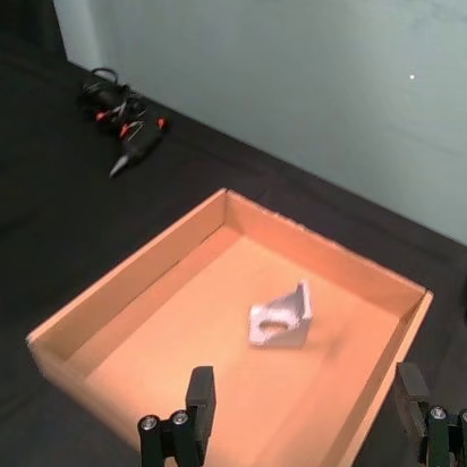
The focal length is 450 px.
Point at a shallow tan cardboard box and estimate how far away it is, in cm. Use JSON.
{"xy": [164, 314], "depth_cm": 34.4}
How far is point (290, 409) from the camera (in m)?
0.30
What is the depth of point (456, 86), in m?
0.63
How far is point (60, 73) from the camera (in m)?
0.61
